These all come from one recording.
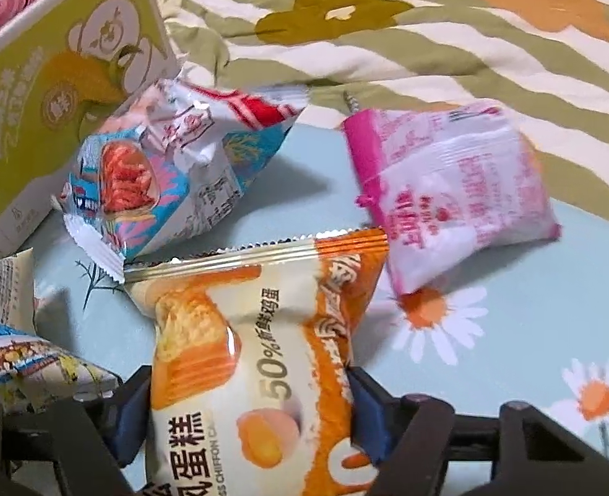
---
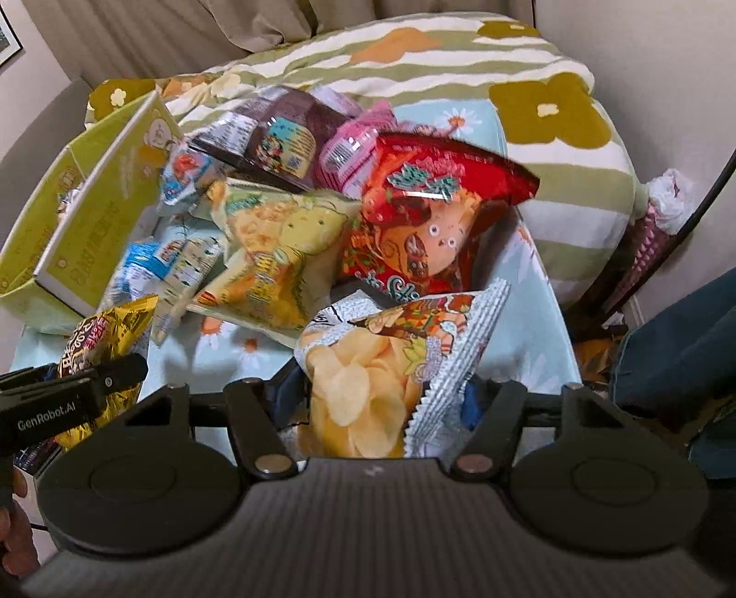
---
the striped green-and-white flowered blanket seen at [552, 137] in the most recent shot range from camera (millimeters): 524
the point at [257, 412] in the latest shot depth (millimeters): 77
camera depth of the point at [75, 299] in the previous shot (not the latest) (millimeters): 225
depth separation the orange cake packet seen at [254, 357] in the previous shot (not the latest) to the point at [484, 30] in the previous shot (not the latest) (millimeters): 499
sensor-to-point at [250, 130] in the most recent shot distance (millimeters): 250
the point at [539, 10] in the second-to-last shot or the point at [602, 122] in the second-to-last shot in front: point at [602, 122] in the second-to-last shot
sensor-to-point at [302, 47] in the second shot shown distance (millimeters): 937
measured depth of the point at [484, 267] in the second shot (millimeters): 210
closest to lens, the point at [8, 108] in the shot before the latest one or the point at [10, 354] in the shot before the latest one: point at [10, 354] in the shot before the latest one
